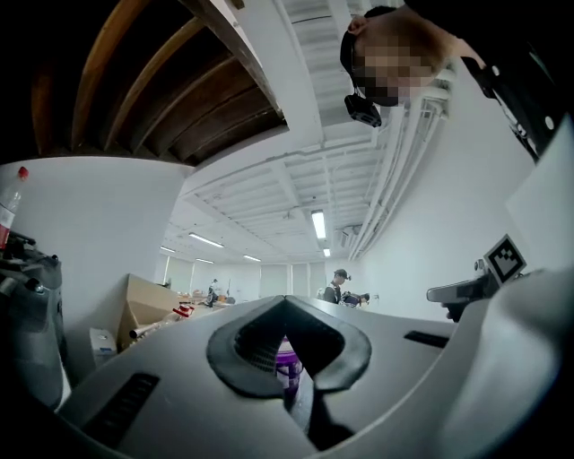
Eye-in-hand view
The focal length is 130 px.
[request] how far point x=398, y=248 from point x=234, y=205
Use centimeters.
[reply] Somewhere around 315.3 cm.
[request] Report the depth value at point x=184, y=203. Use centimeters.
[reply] Its depth is about 223.8 cm.
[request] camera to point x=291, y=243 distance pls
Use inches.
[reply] Its depth is about 176.7 in.
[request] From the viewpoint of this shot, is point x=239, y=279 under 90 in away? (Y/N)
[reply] N
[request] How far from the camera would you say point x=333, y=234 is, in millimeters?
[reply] It's roughly 3460 mm from the lens.
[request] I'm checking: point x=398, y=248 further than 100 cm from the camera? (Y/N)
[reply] Y
